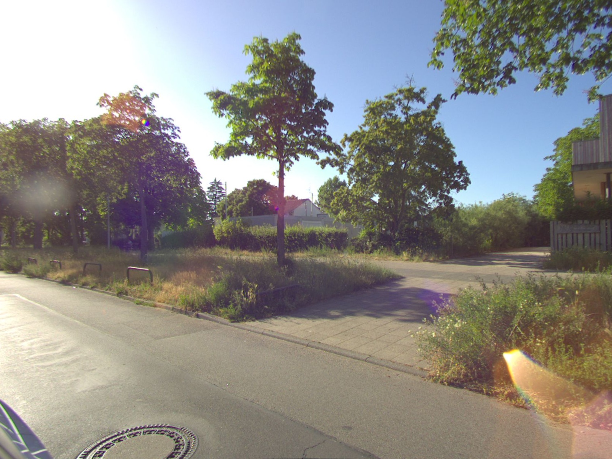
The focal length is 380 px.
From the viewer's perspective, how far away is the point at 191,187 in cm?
3984

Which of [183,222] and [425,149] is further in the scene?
[183,222]

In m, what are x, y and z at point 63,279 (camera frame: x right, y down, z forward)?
(-9.02, 1.79, 14.33)

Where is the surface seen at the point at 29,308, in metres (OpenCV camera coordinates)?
(-6.30, 1.75, 8.79)

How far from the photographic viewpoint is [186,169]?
16.3 metres

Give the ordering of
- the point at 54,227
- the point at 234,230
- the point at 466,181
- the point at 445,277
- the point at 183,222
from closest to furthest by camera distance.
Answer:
the point at 445,277, the point at 466,181, the point at 234,230, the point at 183,222, the point at 54,227

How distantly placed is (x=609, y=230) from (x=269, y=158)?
1165 centimetres

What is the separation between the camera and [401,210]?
20369 mm

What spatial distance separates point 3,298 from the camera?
10.5 meters

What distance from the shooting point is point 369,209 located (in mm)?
18585

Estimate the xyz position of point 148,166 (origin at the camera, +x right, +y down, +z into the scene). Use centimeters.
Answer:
(-692, -269, 1684)

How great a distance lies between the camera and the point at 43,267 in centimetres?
1666

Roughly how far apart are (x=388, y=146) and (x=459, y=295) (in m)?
9.17

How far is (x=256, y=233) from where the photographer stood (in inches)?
989

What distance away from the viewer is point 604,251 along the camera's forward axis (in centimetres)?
1262

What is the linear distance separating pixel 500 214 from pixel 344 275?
1539 cm

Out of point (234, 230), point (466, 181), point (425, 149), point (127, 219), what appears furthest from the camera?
point (127, 219)

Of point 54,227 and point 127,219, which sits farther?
point 54,227

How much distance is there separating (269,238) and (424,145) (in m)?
11.2

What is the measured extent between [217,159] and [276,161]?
178 centimetres

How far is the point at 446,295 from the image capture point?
27.8ft

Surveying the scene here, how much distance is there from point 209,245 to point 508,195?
23.5m

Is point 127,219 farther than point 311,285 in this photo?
Yes
